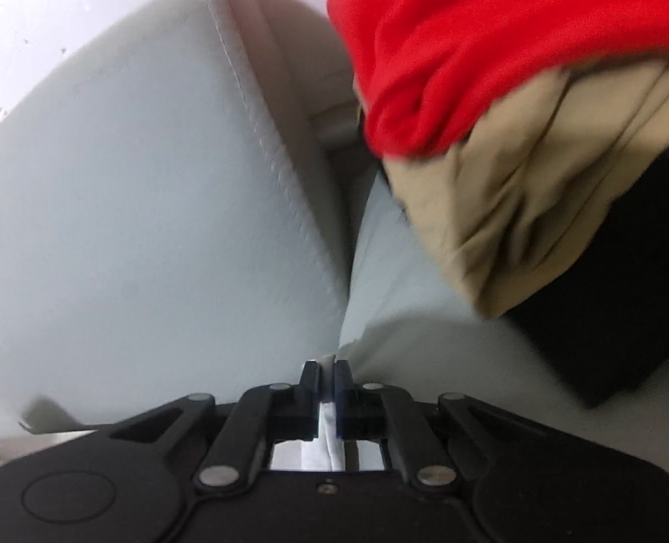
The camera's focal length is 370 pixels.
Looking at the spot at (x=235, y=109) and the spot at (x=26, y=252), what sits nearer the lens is the spot at (x=235, y=109).
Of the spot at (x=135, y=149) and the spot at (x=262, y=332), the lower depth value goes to the spot at (x=135, y=149).
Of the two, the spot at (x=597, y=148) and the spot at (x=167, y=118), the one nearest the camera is the spot at (x=597, y=148).
